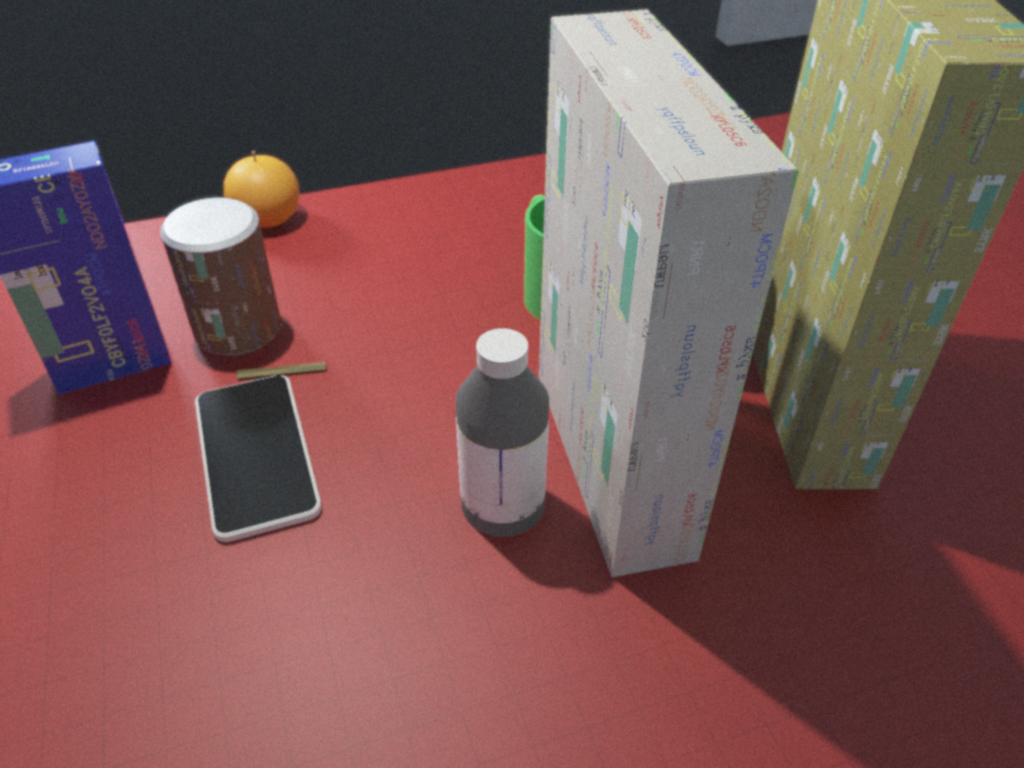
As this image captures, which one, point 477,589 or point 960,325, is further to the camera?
point 960,325

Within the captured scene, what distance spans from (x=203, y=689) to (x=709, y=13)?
11.296 ft

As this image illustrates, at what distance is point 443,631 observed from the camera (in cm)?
52.5

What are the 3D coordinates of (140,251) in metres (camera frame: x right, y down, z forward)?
(-0.359, -0.128, 0.826)

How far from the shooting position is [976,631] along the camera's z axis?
1.728 feet

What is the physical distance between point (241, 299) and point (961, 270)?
507mm

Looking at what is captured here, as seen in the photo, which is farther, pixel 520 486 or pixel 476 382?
pixel 520 486

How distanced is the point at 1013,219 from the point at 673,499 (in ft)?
1.975

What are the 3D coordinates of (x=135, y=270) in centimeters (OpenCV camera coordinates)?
(-28.3, -8.5, 64.1)

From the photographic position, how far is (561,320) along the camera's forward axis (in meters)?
0.588

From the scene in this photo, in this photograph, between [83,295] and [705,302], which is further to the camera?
[83,295]

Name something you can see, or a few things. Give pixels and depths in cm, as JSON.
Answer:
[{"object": "phone", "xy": [255, 458], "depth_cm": 61.8}, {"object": "bottle", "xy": [502, 438], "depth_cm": 51.3}]

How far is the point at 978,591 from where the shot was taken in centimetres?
54.8

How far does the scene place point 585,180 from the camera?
48.1 cm

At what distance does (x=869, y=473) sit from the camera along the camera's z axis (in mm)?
598

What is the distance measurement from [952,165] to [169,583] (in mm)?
519

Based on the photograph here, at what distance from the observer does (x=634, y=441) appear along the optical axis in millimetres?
467

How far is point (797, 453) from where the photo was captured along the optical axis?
0.605 meters
